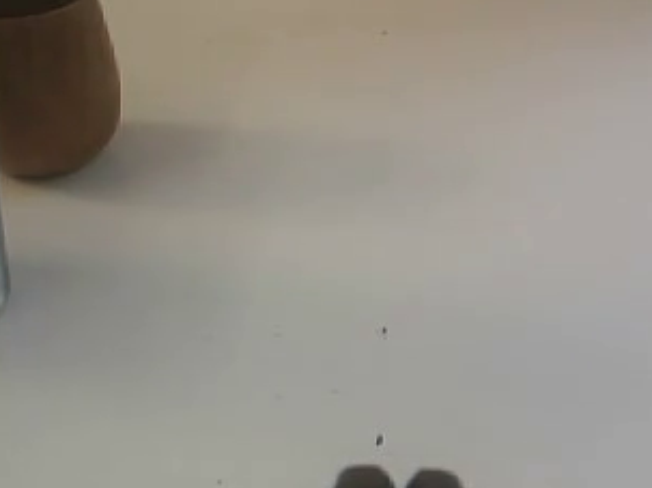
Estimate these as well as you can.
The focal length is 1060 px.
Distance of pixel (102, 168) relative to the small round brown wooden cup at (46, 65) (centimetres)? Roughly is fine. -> Around 6 cm, point to point.
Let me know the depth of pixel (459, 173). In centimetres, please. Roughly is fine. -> The camera is 48 cm from pixel (459, 173).
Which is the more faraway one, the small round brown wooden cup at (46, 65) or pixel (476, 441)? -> The small round brown wooden cup at (46, 65) lies farther out.
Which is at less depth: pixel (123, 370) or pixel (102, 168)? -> That would be pixel (123, 370).
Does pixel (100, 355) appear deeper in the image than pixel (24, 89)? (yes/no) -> No.
